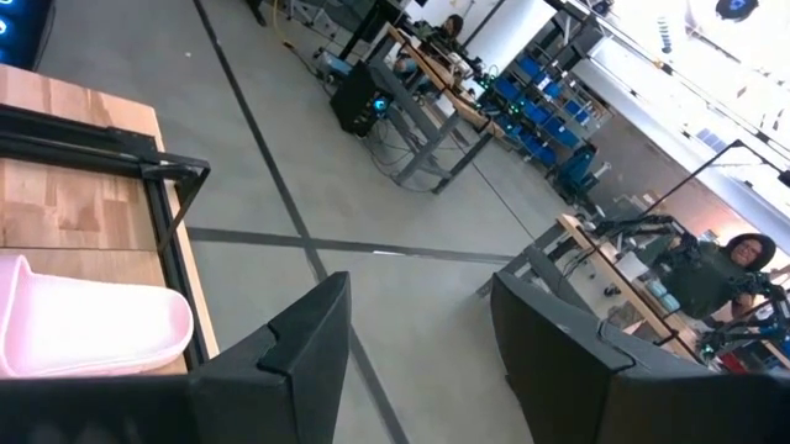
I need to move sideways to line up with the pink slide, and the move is 27.6 cm to the left.
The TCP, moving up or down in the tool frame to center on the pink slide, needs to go 15.1 cm down.
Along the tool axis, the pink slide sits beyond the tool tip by 19.3 cm.
